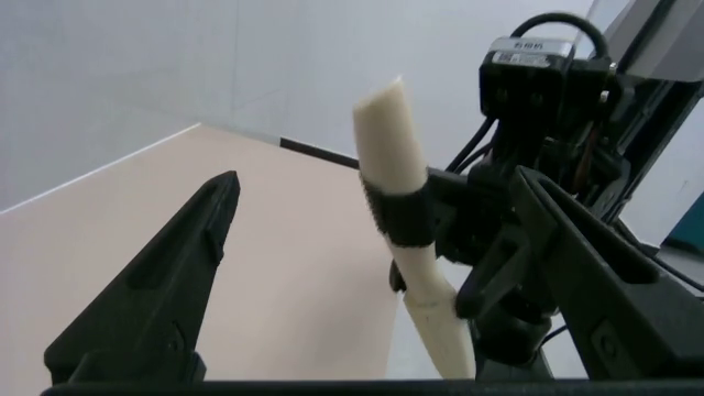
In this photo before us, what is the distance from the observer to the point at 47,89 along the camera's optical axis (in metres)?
0.56

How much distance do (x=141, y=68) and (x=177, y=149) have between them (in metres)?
0.19

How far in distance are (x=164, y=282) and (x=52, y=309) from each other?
468 mm

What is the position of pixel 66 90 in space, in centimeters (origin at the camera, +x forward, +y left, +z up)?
(59.8, 47.1, 19.1)

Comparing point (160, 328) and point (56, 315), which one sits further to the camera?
point (56, 315)

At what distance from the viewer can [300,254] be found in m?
0.61

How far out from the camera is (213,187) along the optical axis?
4.50 inches

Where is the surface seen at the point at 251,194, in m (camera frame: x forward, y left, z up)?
(0.746, 0.203, 0.022)

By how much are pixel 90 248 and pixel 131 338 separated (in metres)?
0.56

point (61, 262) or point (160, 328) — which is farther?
point (61, 262)

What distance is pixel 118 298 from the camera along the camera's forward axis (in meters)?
0.07

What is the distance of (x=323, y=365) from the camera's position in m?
0.43

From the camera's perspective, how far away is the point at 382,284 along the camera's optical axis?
58.7 centimetres

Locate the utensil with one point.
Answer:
(391, 143)

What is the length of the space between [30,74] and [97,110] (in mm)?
134

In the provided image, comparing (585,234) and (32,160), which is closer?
(585,234)

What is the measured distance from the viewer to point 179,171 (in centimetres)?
77.0

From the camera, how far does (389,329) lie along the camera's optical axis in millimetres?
504
